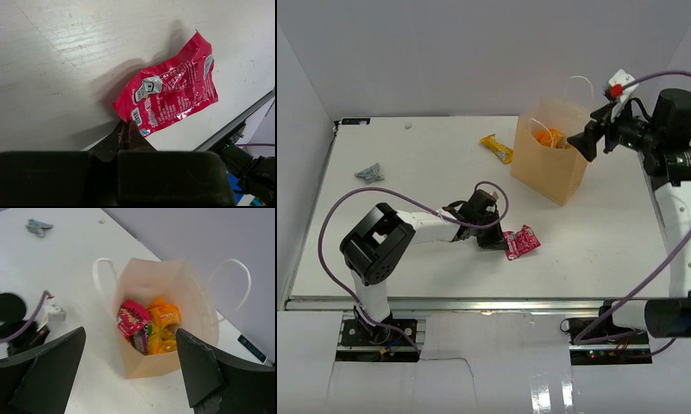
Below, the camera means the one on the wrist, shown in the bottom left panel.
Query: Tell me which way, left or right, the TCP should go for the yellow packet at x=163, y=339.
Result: Right.
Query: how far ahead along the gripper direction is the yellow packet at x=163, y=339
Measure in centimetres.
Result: Around 13.3 centimetres.
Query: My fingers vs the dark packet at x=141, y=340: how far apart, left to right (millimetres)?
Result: Right by 14 millimetres.
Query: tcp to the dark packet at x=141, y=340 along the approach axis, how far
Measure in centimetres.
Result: Around 12.5 centimetres.
